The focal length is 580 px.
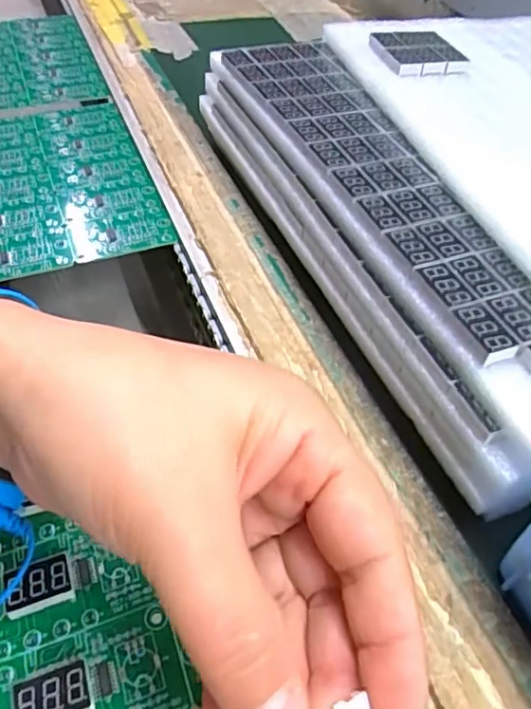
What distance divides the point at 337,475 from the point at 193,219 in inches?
9.29

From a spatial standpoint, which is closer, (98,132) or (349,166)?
(349,166)

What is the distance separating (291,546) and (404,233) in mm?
140

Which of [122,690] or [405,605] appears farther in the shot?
[122,690]

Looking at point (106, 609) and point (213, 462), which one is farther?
point (106, 609)

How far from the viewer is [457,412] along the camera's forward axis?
0.217 m

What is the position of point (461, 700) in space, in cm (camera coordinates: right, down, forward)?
(6.2, 11.0, 19.5)

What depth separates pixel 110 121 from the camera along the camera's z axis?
43.4cm

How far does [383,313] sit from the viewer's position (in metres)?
0.244

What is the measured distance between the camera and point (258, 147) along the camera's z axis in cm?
32.6

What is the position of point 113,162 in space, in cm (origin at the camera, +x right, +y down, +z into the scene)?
(-10.7, -13.5, 39.8)

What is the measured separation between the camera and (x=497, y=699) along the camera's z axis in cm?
19.6

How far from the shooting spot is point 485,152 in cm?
29.3

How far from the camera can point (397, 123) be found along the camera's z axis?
0.992ft

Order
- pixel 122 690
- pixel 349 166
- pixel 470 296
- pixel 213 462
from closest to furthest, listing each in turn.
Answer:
pixel 213 462 < pixel 122 690 < pixel 470 296 < pixel 349 166

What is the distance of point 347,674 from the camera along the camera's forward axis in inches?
5.75

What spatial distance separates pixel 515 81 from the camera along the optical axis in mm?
331

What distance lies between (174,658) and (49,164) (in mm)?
326

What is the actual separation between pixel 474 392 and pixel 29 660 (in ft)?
0.585

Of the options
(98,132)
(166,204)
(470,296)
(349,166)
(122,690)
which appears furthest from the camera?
(98,132)

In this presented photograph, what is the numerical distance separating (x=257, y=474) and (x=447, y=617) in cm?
11.0

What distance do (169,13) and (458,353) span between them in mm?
536

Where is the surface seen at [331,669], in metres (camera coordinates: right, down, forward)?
(0.016, 0.076, 0.147)
